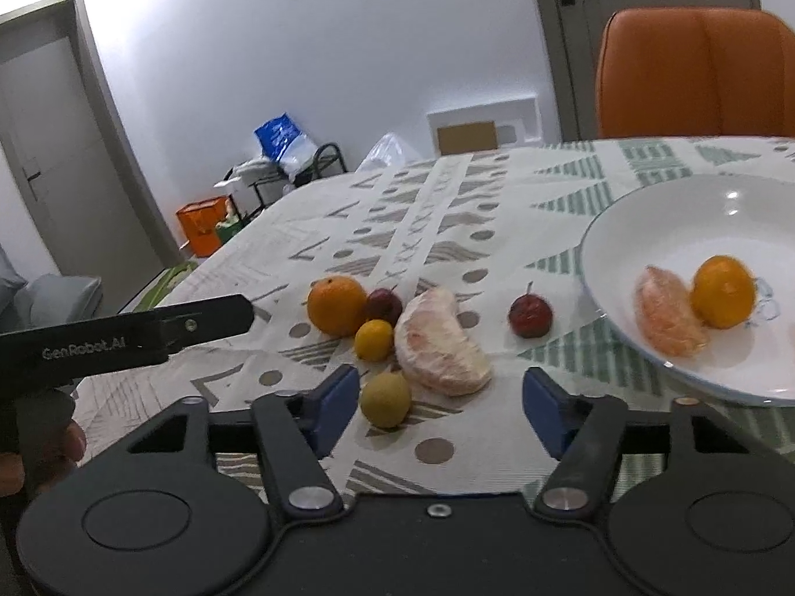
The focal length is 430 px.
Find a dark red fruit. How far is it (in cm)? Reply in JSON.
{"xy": [384, 306], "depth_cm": 26.7}
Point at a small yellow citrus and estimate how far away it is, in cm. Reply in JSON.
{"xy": [374, 340], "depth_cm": 24.8}
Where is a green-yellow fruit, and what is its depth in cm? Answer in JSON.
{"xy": [386, 398], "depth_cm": 20.5}
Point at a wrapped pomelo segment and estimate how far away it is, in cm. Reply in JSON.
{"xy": [442, 342], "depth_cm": 23.2}
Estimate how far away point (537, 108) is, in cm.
158.1
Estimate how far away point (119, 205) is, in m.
2.12
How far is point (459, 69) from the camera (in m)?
1.59
